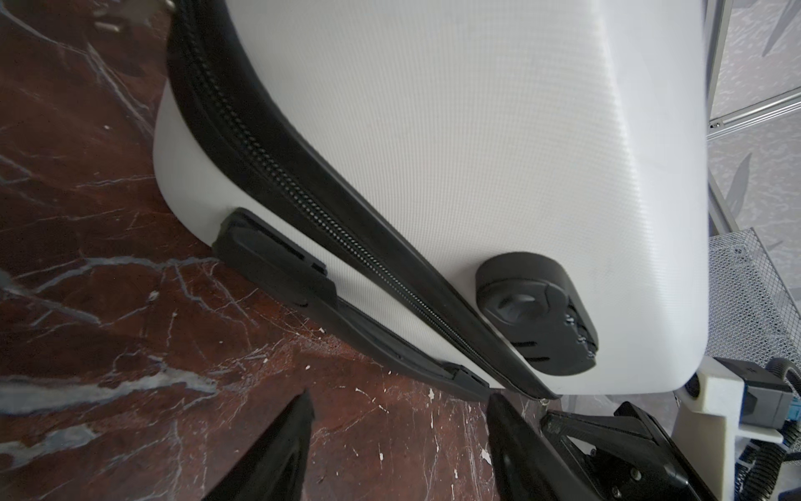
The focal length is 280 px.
Prompt: The black combination lock at pixel [537, 312] should sit in the middle of the final image. Adding canvas is not allowed, only trimming: which side, right or left?
Response: left

Prompt: To blur out the black combination lock at pixel [537, 312] for privacy, which half of the image should I blur, right or left?
Response: right

